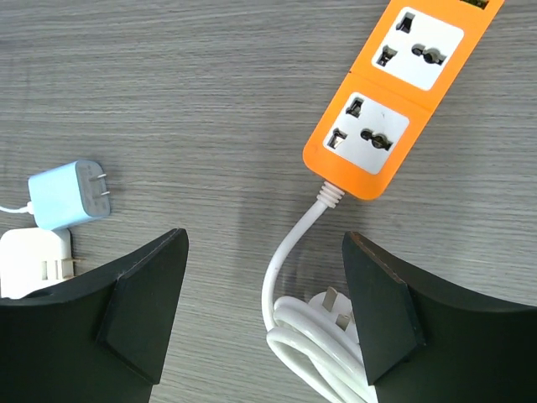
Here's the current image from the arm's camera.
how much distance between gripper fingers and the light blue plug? From the fingertips, the distance to the light blue plug comes to 0.156 m.
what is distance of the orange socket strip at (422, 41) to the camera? As far as I can tell, the orange socket strip is 0.165 m from the camera.
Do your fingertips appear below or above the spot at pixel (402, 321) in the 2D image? In the 2D image, the fingertips are above the spot at pixel (402, 321).
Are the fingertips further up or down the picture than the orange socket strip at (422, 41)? In the picture, the fingertips appear further down.
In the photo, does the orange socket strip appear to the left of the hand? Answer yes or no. No
